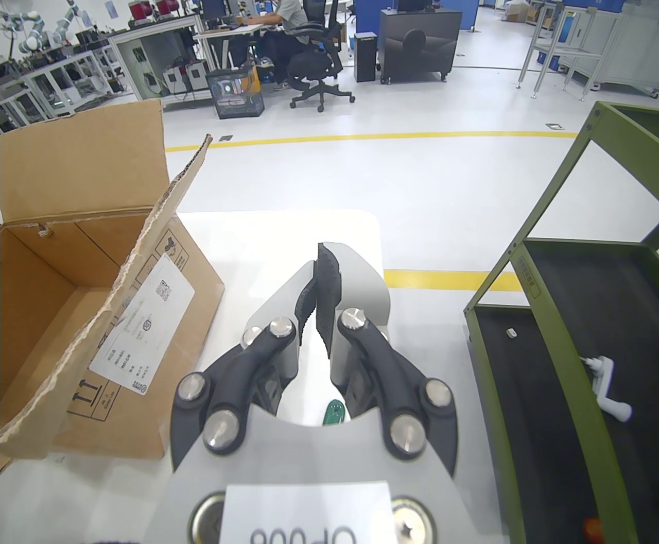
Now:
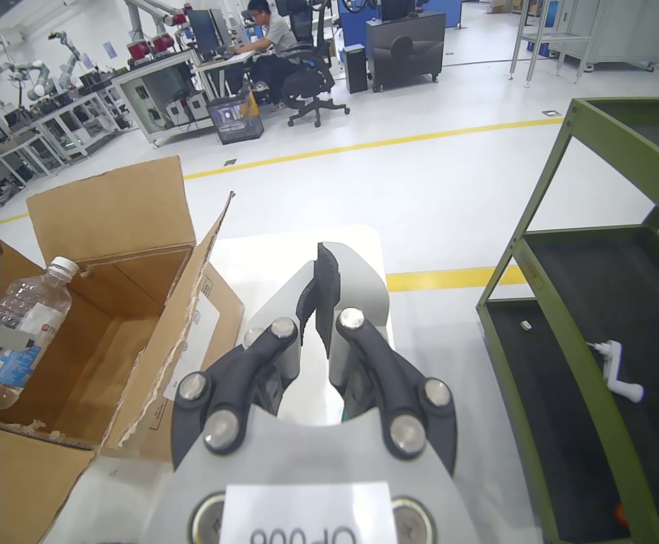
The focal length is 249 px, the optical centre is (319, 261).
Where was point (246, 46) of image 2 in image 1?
[254, 19]
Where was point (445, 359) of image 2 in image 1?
[427, 359]
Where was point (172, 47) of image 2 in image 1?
[176, 11]
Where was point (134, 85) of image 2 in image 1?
[131, 46]
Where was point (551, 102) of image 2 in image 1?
[555, 116]
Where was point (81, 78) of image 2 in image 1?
[77, 35]
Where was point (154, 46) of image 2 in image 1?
[157, 9]
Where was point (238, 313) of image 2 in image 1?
[216, 294]
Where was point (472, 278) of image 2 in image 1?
[461, 281]
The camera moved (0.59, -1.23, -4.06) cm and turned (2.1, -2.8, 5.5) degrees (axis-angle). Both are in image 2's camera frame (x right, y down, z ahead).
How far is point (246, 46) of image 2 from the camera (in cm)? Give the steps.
Same point in image 1: (254, 19)
Lens distortion: too large to triangulate
Depth ≈ 275.5 cm
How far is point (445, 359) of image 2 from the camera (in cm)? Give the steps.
Same point in image 1: (427, 359)
Lens distortion: small
Without the rotation = (427, 359) rotated by (-2.1, 2.8, -5.5) degrees = (453, 360)
Disparity in x = 453 - 445 = 8 px, too small to triangulate
Depth ≈ 87.8 cm
